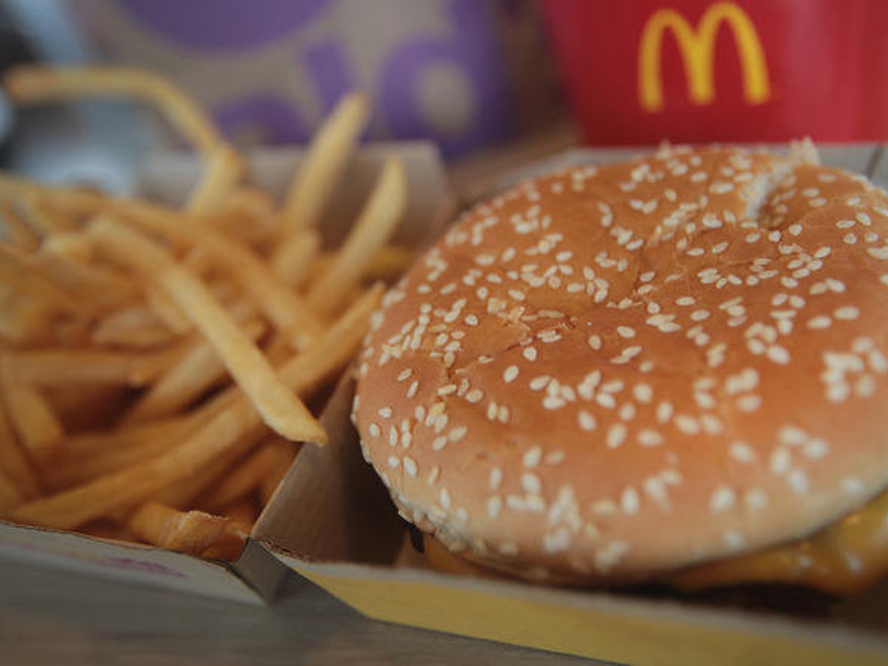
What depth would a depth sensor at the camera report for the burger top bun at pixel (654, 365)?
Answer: 13.8cm.
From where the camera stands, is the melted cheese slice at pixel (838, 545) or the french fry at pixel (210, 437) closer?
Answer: The melted cheese slice.
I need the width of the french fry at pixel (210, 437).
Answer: 0.7cm.
